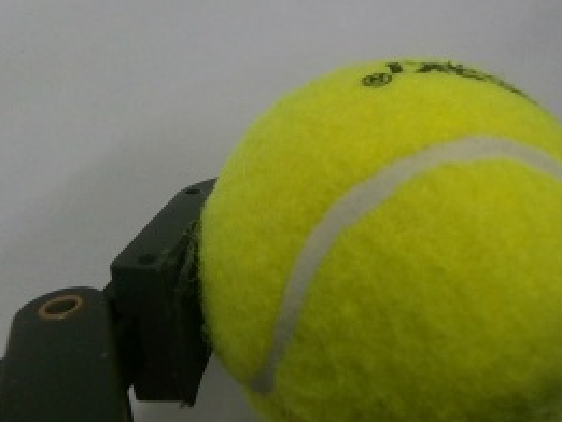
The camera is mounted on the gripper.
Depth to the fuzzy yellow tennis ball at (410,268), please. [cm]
Estimated at 5.3 centimeters.

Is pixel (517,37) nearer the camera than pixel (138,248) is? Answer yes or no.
no

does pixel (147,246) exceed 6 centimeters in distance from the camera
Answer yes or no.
yes

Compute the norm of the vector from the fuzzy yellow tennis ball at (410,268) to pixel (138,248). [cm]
About 4.4 centimeters, straight-line.

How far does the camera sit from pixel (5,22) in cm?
Approximately 14.2 centimeters.

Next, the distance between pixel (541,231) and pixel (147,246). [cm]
approx 5.9 centimeters

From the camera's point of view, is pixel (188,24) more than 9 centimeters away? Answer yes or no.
yes

